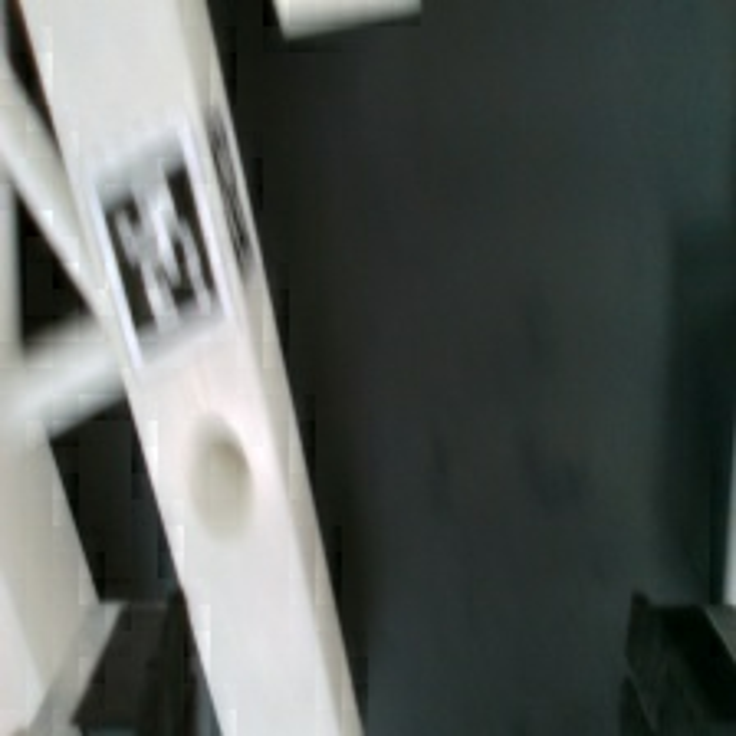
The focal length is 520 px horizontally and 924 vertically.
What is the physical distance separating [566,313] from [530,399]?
0.73 inches

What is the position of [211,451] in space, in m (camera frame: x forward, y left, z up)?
(0.130, 0.040, -0.013)

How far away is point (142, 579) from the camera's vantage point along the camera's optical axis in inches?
6.62

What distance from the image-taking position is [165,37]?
0.11m

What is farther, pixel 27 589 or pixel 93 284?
pixel 27 589

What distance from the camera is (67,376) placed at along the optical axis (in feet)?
0.46

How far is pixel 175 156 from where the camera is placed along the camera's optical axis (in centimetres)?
11.7

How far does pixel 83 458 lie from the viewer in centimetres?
15.9

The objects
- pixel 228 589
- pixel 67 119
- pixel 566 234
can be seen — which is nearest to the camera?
pixel 67 119

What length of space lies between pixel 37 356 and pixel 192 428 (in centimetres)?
4.9

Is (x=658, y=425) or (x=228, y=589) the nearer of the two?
(x=228, y=589)

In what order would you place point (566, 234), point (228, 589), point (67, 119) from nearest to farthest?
1. point (67, 119)
2. point (228, 589)
3. point (566, 234)

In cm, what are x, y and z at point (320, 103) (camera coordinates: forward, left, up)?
(14.5, 1.5, 4.1)

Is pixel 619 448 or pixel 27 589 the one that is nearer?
pixel 27 589

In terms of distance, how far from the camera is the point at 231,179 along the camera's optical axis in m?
0.13

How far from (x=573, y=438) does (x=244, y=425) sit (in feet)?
0.35

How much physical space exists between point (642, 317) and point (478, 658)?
0.09 metres

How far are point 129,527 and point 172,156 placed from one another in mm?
79

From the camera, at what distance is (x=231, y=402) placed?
0.421 ft

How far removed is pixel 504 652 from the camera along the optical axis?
0.18m

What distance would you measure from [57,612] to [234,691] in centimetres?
5.8

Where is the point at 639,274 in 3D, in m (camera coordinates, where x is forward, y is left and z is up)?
(0.162, -0.082, 0.015)

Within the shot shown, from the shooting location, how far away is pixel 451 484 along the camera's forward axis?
170mm
